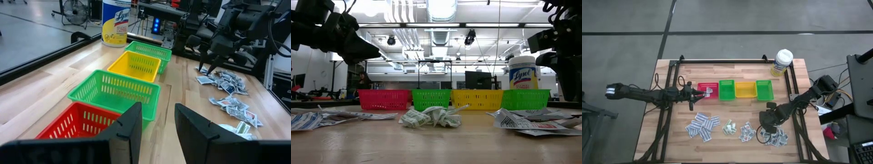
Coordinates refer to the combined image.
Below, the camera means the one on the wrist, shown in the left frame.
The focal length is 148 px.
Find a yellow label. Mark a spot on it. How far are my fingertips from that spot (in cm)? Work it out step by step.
Where the fingertips would meet: at (160, 109), depth: about 11.0 cm
Yellow label: at (115, 22), depth: about 57.1 cm
Forward = object depth - fingertip depth = 57.1 - 11.0 = 46.1 cm
Right of the fingertips: about -13.3 cm
Down from the fingertips: about -25.3 cm
Total distance = sqrt(forward^2 + right^2 + down^2) = sqrt(46.1^2 + (-13.3)^2 + (-25.3)^2) = 54.2 cm
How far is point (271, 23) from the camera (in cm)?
35.0
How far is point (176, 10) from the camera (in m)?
1.003
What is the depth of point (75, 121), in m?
0.241
